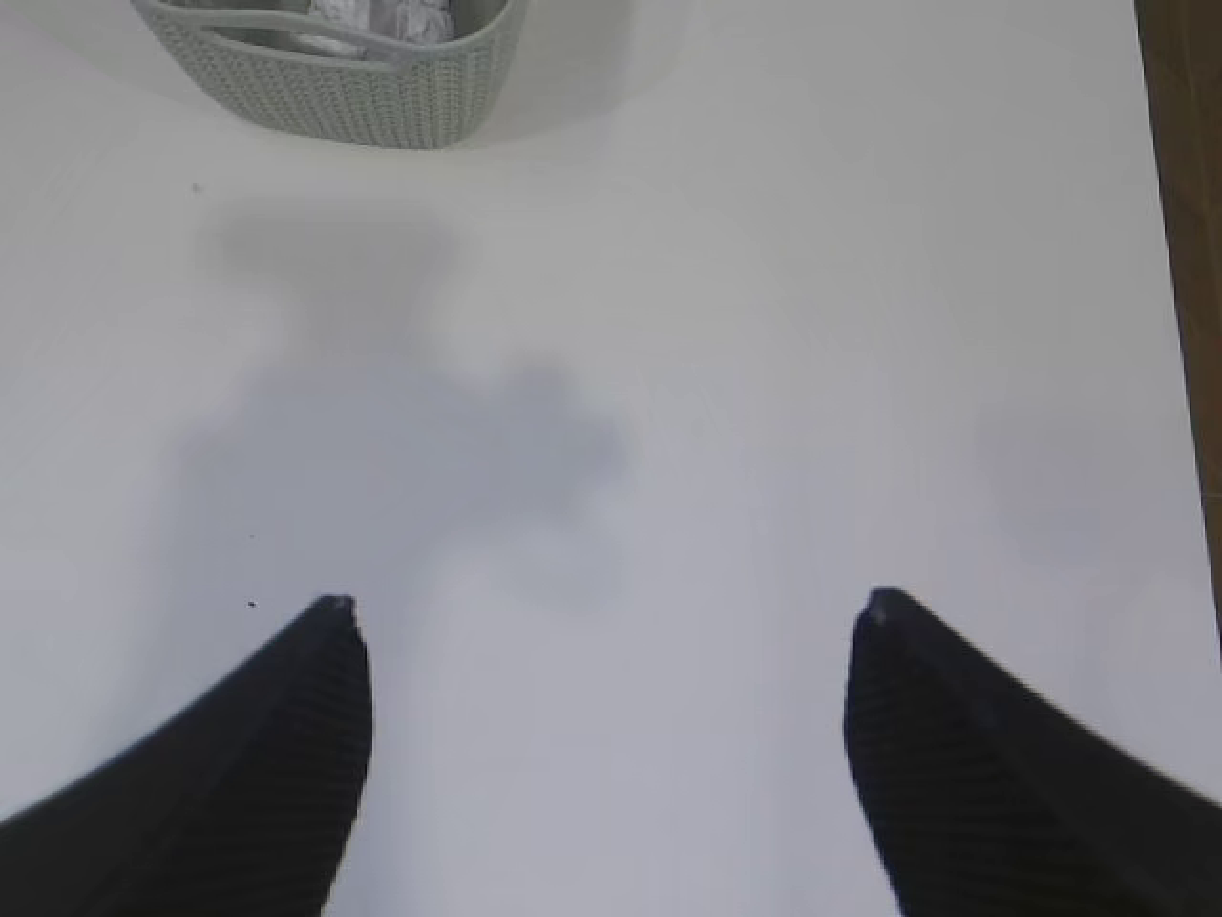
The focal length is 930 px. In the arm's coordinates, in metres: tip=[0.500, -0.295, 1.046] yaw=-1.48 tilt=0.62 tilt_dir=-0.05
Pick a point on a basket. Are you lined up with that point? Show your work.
Basket: pixel (342, 77)
Spot straight below the gripper: (531, 602)
Offset right in the picture ≈ -0.073 m
Offset up in the picture ≈ 0.195 m
Picture right, in the arm's axes = (cos(yaw), sin(yaw)) = (cos(-1.48), sin(-1.48)) = (0.091, -0.996)
Picture up, in the arm's axes = (-sin(yaw), cos(yaw)) = (0.996, 0.091)
Move = offset right × picture right + offset up × picture up = -0.073 × (0.091, -0.996) + 0.195 × (0.996, 0.091) = (0.188, 0.090) m
New position = tip + move = (0.500, -0.295) + (0.188, 0.090) = (0.688, -0.205) m
Length of the move = √(0.188² + 0.090²) = 0.208 m
Lined up (within 0.02 m)? 0.208 ≥ 0.02, so no
